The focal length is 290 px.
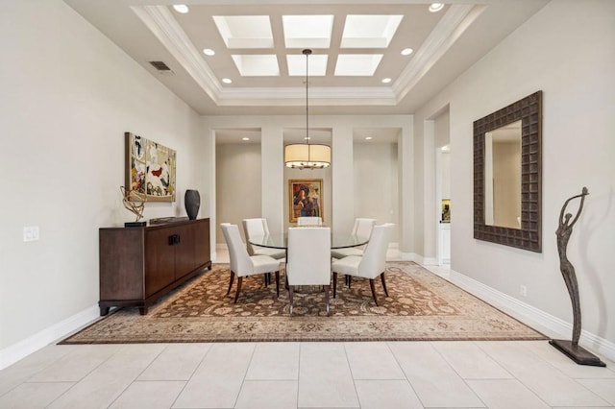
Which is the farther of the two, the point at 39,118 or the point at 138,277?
the point at 138,277

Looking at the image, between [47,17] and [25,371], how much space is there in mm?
2734

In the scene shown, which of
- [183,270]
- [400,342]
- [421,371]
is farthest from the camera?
[183,270]

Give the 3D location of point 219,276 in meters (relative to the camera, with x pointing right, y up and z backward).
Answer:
(-1.40, -1.14, -4.67)

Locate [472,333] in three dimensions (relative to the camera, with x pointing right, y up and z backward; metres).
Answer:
(1.44, -1.13, -2.57)

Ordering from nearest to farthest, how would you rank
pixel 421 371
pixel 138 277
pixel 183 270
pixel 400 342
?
pixel 421 371
pixel 400 342
pixel 138 277
pixel 183 270

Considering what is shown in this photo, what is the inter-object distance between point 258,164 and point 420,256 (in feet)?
14.9

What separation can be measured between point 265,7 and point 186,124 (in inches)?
111

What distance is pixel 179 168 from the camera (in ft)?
16.1

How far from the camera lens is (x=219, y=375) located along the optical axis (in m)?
1.97

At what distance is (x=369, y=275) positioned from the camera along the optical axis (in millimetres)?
3238

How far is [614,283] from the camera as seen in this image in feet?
7.02

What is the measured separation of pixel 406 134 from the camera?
19.4ft

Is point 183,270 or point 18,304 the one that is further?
point 183,270

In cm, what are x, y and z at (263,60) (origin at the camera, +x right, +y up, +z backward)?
(-68, 222, -454)

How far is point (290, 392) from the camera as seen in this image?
180 cm

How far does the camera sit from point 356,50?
12.7 ft

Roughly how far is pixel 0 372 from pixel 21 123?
177cm

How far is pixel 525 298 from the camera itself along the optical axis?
2951 mm

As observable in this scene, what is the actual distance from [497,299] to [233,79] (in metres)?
4.79

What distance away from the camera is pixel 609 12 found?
2160mm

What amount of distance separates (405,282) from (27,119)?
4.42 metres
